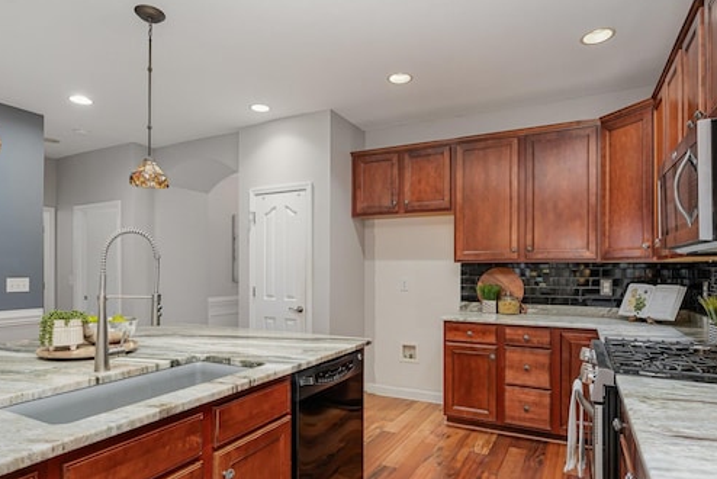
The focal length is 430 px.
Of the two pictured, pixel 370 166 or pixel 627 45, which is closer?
pixel 627 45

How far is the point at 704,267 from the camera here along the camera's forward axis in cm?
282

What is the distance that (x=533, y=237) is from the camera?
135 inches

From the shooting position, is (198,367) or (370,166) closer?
(198,367)

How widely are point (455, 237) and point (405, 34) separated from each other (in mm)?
1717

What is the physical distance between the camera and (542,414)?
10.0ft

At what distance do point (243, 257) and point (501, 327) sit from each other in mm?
2487

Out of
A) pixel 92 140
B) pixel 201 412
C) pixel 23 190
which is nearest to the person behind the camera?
pixel 201 412

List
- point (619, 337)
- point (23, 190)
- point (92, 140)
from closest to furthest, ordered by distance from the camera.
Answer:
1. point (619, 337)
2. point (23, 190)
3. point (92, 140)

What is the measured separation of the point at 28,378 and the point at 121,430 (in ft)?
2.13

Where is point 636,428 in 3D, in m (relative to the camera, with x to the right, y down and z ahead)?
(0.71, 0.48, 1.06)

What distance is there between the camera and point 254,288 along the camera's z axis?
162 inches

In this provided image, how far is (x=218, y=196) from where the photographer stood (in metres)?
5.89

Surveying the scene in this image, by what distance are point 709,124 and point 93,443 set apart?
2031mm

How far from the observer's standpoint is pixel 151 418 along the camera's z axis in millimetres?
1168

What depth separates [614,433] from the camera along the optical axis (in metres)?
1.47

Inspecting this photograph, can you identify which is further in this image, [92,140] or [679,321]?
[92,140]

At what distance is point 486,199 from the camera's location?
3612 millimetres

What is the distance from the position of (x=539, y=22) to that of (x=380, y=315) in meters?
2.81

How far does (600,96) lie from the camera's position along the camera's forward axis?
3491 millimetres

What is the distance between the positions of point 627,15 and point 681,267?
1.87m

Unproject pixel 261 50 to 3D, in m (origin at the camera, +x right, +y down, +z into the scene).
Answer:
(-0.61, -1.20, 2.82)

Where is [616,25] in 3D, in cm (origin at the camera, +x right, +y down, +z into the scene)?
(147, -121, 252)
